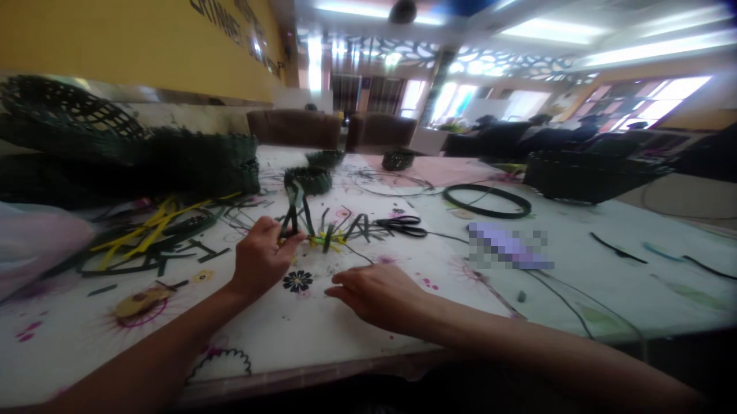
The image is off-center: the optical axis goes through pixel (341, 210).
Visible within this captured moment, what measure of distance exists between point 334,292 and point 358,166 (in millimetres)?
837

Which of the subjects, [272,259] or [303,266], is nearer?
[272,259]

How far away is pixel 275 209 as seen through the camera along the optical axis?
0.532m

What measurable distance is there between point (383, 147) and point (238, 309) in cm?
183.1

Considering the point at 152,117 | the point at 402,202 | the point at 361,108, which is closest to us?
the point at 402,202

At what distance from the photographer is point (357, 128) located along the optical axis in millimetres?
1607

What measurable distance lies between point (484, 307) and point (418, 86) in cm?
641.6

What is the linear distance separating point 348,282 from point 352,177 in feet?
2.115

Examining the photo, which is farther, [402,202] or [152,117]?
[152,117]

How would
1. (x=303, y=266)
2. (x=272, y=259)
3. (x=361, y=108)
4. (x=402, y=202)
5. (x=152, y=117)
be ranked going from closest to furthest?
(x=272, y=259) → (x=303, y=266) → (x=402, y=202) → (x=152, y=117) → (x=361, y=108)

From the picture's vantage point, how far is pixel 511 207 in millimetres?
620

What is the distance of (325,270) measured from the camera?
0.334m

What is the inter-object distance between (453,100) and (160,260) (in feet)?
23.359

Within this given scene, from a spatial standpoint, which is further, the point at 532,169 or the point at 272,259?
the point at 532,169

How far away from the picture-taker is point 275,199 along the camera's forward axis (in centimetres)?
58.4

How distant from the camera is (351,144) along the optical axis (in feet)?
5.549

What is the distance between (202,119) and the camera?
39.39 inches

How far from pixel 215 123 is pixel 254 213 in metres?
1.127

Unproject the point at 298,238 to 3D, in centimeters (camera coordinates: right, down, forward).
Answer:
(-6.2, 5.4, 25.9)

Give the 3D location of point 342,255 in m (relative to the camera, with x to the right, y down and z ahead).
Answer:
(0.003, 0.123, 0.372)

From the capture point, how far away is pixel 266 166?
33.22 inches

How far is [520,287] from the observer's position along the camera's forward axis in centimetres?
32.4

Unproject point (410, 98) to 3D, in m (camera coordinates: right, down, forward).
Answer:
(1.992, -4.237, 5.108)
